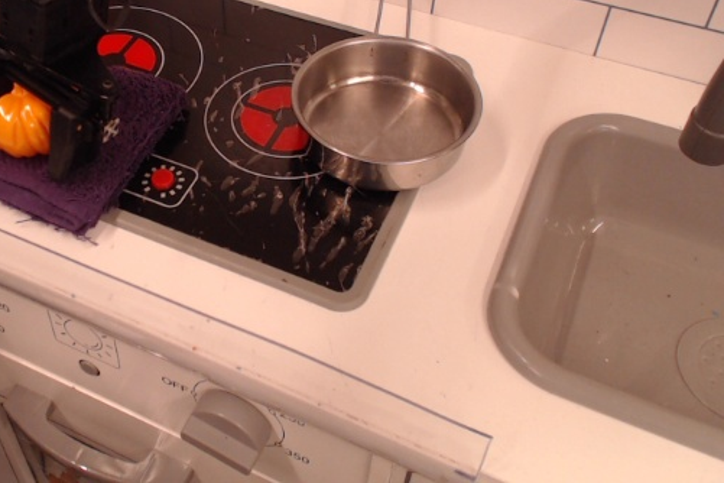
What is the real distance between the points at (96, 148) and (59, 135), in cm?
3.1
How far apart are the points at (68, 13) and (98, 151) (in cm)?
7.4
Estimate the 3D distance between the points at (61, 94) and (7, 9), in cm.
4.7
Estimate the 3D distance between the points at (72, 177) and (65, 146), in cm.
3.1
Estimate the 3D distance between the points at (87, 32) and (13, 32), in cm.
3.5
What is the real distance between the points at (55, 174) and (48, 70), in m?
0.057
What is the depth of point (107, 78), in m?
0.402
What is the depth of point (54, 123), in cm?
41.0
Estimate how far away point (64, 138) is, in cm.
41.0
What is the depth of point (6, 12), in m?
0.399
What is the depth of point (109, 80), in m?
0.402
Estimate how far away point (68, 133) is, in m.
0.406
